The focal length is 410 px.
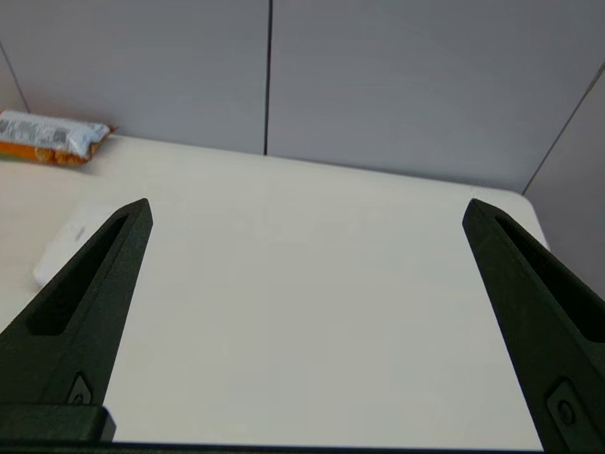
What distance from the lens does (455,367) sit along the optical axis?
47.5 cm

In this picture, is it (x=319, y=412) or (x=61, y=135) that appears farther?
(x=61, y=135)

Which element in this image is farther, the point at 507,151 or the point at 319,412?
the point at 507,151

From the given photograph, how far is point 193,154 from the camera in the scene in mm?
683

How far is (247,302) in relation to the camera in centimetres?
48.8

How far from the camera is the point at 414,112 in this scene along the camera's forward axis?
604mm

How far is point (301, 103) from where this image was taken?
0.60m

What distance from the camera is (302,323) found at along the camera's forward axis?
0.48m

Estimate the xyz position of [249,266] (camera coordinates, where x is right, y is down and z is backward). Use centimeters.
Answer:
(-7.0, 5.1, -52.9)

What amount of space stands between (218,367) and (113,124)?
1.483 ft

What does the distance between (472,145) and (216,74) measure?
0.39 m

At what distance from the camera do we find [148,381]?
382 millimetres

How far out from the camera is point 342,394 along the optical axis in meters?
0.43

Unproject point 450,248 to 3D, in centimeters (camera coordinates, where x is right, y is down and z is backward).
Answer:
(21.0, 3.0, -61.4)

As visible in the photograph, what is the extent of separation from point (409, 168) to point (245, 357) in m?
0.40

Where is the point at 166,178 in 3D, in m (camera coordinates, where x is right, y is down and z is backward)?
(-0.212, -0.077, -0.614)

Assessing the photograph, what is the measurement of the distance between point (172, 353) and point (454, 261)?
0.40m

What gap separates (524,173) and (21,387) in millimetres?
723

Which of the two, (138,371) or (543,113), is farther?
(543,113)

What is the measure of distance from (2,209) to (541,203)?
82.3cm

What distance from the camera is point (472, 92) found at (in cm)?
58.1
